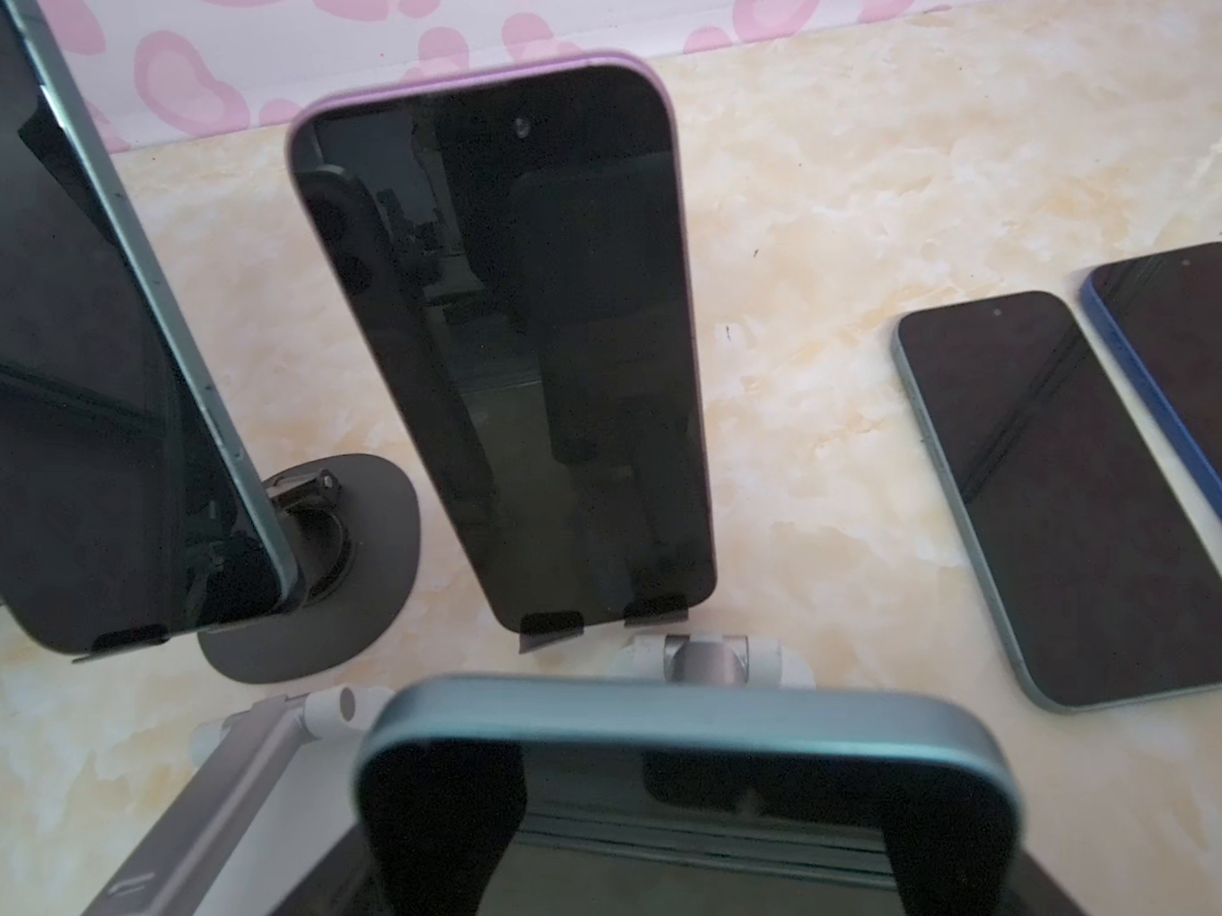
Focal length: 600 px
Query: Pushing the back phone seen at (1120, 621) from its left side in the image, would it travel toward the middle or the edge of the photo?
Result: The edge
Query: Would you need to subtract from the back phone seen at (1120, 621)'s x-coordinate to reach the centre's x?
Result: Yes
